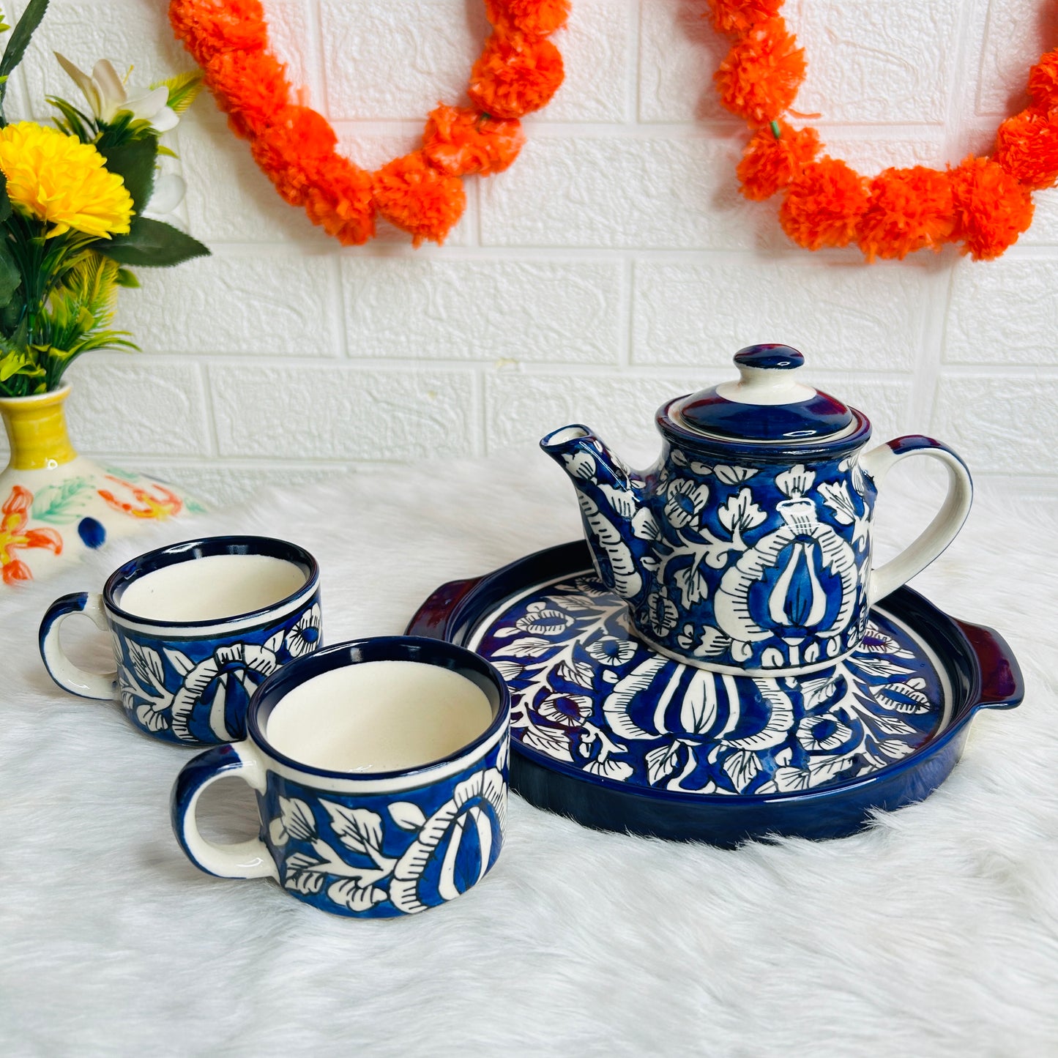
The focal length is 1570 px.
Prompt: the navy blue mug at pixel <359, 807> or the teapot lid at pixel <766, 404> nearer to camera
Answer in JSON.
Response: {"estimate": "navy blue mug"}

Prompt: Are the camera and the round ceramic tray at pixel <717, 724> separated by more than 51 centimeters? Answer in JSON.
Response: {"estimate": true}

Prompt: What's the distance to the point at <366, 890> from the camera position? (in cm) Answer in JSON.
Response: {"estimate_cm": 57.1}

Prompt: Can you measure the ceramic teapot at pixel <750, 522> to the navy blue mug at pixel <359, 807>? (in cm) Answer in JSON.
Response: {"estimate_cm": 20.3}

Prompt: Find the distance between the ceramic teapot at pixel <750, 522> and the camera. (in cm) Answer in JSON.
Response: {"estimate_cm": 64.4}

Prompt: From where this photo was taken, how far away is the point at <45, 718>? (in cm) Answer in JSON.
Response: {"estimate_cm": 70.3}

